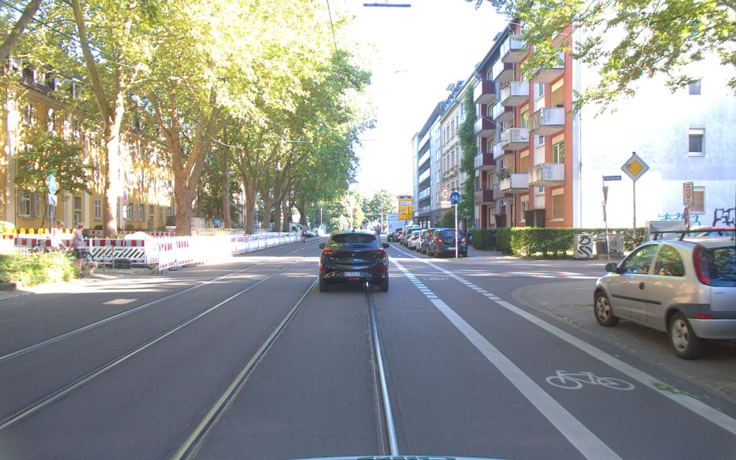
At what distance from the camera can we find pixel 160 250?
2621 cm

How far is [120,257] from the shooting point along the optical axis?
80.4ft

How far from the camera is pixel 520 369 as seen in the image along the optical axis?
22.7 feet

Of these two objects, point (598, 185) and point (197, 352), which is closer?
point (197, 352)

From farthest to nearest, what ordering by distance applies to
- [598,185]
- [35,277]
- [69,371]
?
[598,185]
[35,277]
[69,371]

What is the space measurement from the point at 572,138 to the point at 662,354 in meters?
24.6

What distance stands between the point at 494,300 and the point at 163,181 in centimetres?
6204

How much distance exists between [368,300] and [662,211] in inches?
913

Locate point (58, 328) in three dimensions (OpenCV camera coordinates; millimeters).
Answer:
(-4880, 1510, 9567)

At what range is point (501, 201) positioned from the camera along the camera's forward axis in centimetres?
4924

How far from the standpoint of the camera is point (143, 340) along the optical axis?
8606 mm

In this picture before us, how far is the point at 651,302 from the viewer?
861cm

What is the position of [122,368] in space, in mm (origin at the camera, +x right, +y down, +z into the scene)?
(-2788, 1504, 6863)

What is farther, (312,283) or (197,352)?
(312,283)

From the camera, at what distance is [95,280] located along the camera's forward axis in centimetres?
1972

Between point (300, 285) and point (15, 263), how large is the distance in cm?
780

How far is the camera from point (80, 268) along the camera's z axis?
776 inches

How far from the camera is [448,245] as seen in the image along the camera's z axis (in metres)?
31.7

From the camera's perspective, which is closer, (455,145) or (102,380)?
(102,380)

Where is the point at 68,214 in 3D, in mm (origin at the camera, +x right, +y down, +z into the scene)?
(-22889, -840, 46402)

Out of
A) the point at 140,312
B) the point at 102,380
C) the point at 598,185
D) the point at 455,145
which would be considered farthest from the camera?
the point at 455,145

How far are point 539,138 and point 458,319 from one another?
29.3 metres

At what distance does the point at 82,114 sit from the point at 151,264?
2058 cm
